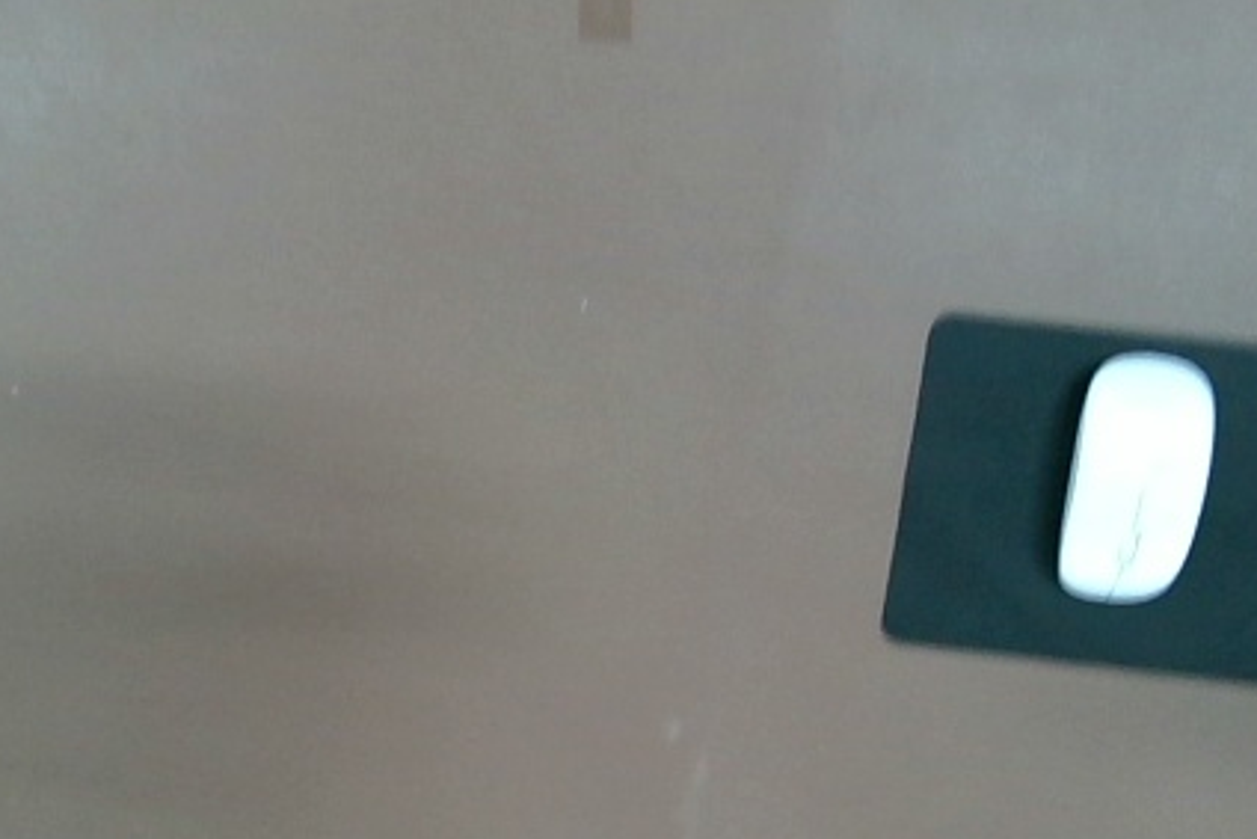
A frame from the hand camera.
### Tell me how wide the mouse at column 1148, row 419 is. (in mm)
About 59 mm

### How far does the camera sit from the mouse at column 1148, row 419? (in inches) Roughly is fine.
About 20 in

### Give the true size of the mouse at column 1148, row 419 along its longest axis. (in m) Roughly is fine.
About 0.12 m

